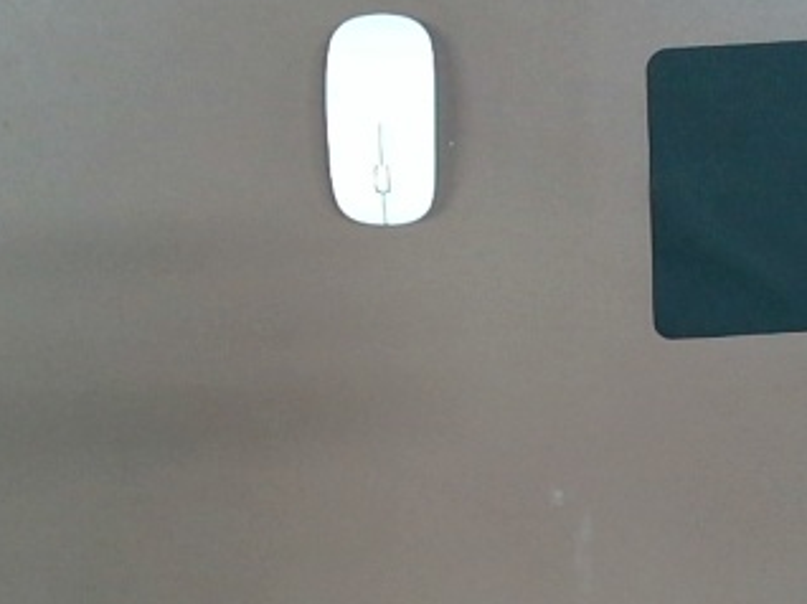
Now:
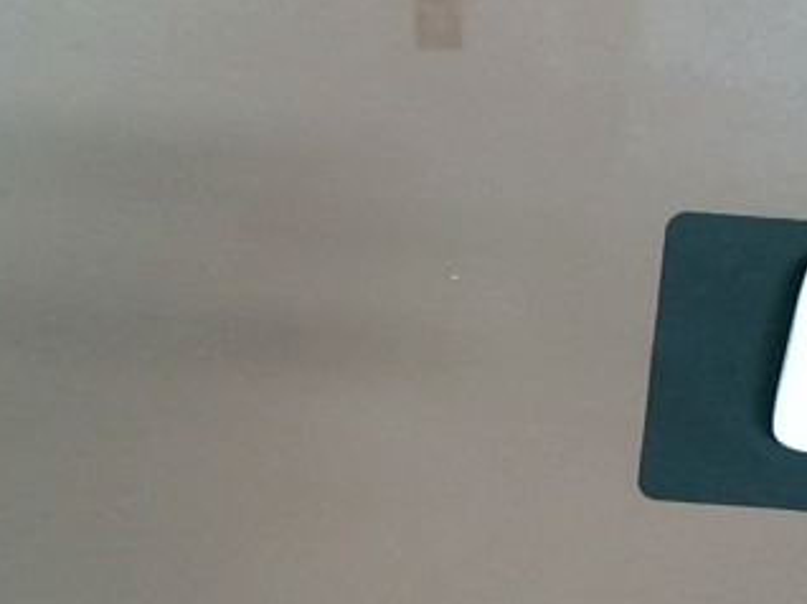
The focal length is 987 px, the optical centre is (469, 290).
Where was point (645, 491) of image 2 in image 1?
[662, 331]
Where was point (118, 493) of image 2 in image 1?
[154, 403]
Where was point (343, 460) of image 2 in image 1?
[367, 340]
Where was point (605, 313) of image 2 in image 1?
[599, 159]
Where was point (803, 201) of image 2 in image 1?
[775, 23]
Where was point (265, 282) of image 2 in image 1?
[269, 174]
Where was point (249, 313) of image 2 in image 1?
[258, 206]
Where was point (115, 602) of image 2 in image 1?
[165, 512]
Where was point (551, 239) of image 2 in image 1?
[539, 93]
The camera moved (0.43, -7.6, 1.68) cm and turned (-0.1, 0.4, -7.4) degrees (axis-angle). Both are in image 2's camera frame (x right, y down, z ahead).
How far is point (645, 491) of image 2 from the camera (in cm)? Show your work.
Same point in image 1: (662, 331)
Lens distortion: small
With the camera's turn undone = (662, 331) rotated by (0.1, -0.4, 7.4) degrees = (648, 353)
Shift in y = 353 - 491 = -138 px
Pixels from centre = 353 - 290 = 63 px
Depth = (focal length * move down - pixels from centre * move ahead) / shift = (987 * (-7.6) - 63 * 1.68) / (-138) = (-7501.2 - 105.84) / (-138) = -7607.04 / (-138) = 55.1 cm
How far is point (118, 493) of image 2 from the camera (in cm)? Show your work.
Same point in image 1: (154, 403)
Lens distortion: small
With the camera's turn undone = (154, 403) rotated by (0.1, -0.4, 7.4) degrees = (135, 359)
Shift in y = 359 - 493 = -134 px
Pixels from centre = 359 - 290 = 69 px
Depth = (focal length * move down - pixels from centre * move ahead) / shift = (987 * (-7.6) - 69 * 1.68) / (-134) = (-7501.2 - 115.92) / (-134) = -7617.12 / (-134) = 56.8 cm
